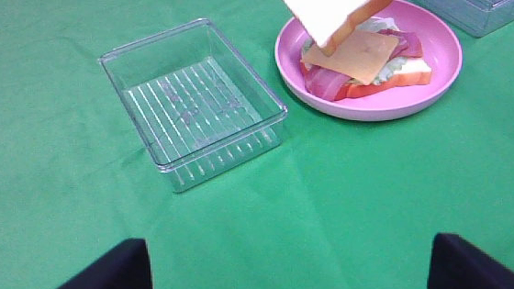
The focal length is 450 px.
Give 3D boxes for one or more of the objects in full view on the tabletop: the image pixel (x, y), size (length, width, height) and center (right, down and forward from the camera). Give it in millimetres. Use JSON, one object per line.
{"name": "clear wire basket", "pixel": [198, 108], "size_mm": [187, 132, 47], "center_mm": [-66, -48, 492]}

